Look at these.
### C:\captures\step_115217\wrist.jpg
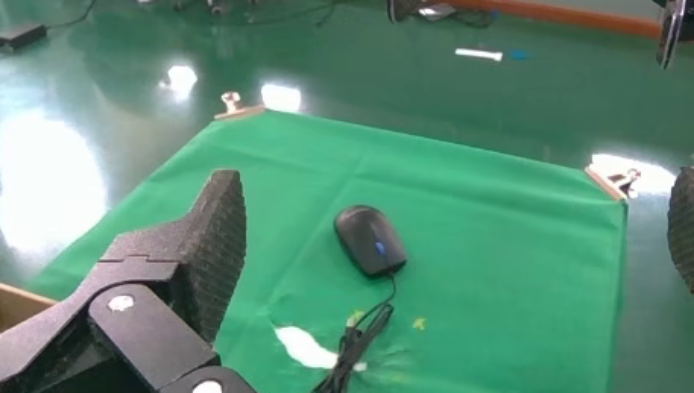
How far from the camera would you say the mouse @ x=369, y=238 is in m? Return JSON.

{"estimate_m": 0.72}

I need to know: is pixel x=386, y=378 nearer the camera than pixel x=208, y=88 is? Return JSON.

{"estimate": true}

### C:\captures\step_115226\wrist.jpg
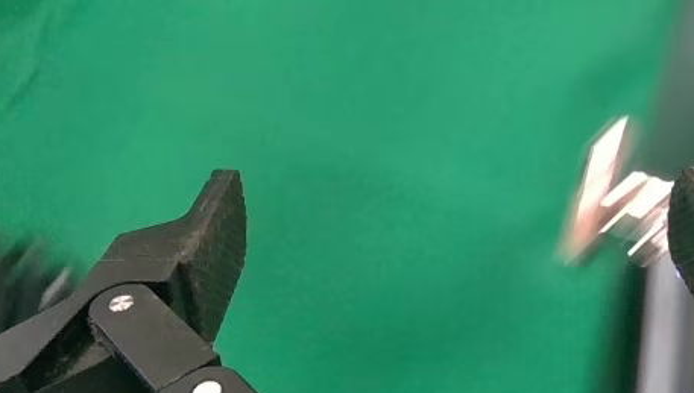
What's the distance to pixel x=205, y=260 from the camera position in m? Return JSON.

{"estimate_m": 0.13}

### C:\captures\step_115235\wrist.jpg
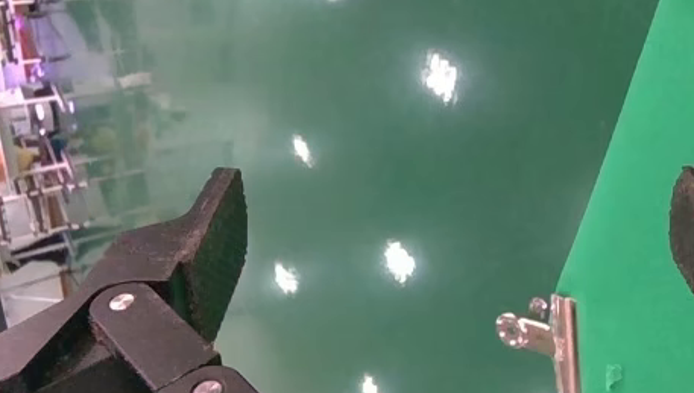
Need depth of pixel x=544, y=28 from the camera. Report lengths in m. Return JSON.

{"estimate_m": 0.38}

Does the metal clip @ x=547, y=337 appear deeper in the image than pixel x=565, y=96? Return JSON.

{"estimate": true}

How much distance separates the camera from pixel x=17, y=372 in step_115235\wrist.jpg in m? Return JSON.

{"estimate_m": 0.10}

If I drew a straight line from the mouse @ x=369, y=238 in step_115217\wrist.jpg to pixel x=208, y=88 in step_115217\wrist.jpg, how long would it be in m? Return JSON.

{"estimate_m": 2.30}

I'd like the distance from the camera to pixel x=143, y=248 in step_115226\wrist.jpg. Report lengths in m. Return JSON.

{"estimate_m": 0.13}

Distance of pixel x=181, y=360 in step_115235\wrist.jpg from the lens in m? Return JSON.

{"estimate_m": 0.10}

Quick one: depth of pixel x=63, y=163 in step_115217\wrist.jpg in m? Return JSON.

{"estimate_m": 2.46}

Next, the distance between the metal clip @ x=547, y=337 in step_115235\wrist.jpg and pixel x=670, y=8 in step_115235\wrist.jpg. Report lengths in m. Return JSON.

{"estimate_m": 0.24}

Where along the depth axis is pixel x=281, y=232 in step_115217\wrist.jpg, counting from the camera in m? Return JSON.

{"estimate_m": 0.76}

